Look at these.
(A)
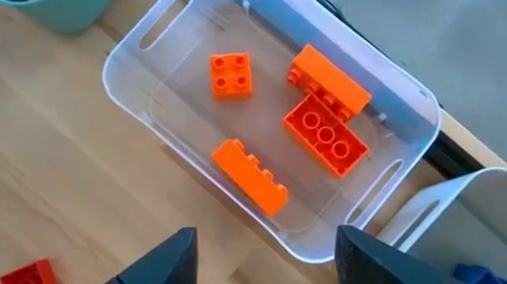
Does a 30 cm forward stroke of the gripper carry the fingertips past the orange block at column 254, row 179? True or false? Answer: true
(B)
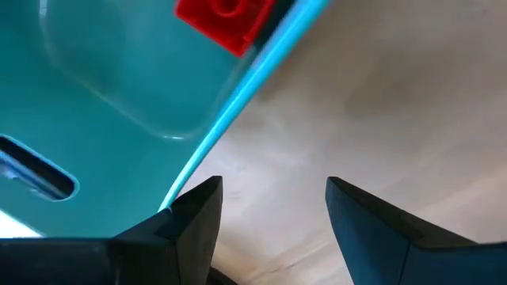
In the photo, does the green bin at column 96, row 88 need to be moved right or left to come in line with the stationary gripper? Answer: right
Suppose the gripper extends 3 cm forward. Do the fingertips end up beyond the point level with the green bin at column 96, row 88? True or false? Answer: false
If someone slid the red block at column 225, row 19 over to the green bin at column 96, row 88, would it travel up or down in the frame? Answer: down
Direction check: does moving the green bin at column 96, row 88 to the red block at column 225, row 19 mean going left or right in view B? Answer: right
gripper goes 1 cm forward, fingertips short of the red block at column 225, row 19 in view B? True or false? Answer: true
